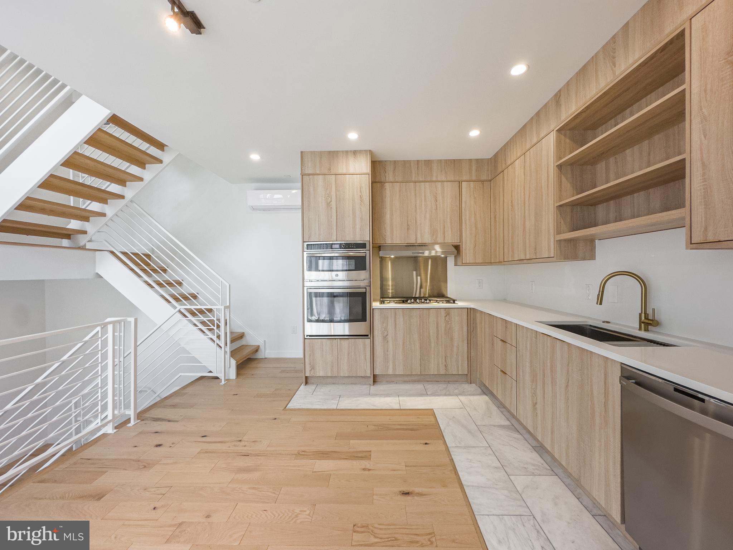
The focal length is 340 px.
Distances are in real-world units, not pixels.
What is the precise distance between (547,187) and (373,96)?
147cm

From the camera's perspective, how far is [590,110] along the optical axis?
2111 millimetres

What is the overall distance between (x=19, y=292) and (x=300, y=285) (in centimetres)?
355

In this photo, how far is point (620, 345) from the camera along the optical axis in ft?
5.74

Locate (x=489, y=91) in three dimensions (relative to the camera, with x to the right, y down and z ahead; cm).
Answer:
(87, -130, 239)

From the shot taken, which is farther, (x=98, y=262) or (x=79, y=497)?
(x=98, y=262)

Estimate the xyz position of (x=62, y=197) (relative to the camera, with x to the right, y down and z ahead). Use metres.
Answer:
(-3.93, -1.00, 4.35)

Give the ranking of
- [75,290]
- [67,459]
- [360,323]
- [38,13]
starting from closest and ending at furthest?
[38,13], [67,459], [360,323], [75,290]

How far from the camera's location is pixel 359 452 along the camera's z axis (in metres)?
2.29

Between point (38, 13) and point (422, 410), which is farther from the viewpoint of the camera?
point (422, 410)

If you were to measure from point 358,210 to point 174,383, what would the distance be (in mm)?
3466

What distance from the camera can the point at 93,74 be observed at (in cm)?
213

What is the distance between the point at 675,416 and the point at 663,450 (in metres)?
0.15

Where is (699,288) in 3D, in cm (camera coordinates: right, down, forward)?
(167, 7, 168)

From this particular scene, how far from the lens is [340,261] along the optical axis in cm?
354

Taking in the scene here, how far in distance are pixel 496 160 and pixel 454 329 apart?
6.20 ft

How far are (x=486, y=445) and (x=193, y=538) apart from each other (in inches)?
72.0

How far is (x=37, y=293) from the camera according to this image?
461 centimetres

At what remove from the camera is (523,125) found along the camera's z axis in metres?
2.97

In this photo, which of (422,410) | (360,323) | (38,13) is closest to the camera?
(38,13)

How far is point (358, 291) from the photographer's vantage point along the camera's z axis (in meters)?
3.55

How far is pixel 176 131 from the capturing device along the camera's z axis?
299 centimetres

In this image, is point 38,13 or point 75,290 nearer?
point 38,13
